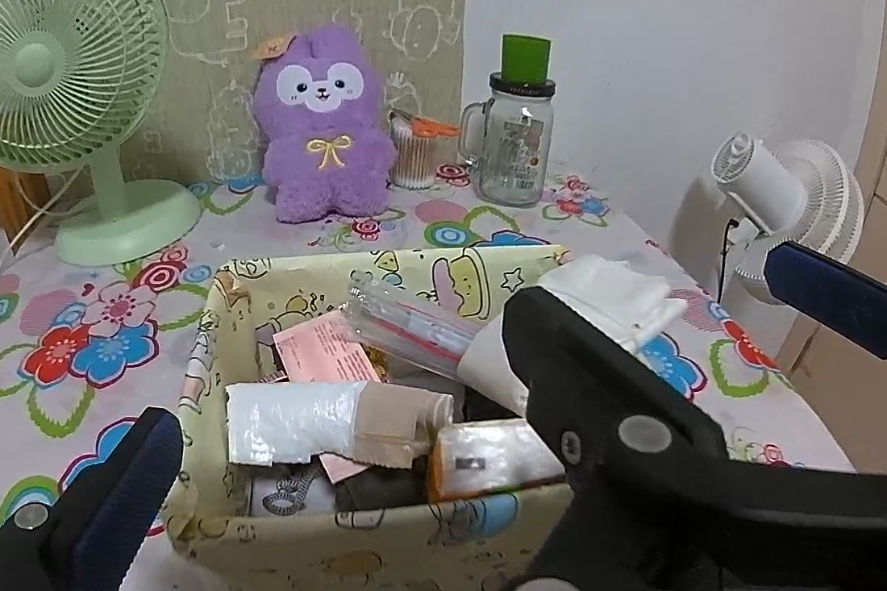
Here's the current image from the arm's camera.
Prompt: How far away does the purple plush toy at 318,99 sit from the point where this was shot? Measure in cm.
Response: That's 48.0cm.

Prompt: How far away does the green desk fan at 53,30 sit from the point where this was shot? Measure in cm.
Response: That's 28.4cm.

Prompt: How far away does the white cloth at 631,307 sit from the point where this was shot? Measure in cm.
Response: That's 17.4cm.

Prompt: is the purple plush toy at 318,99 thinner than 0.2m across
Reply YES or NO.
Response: YES

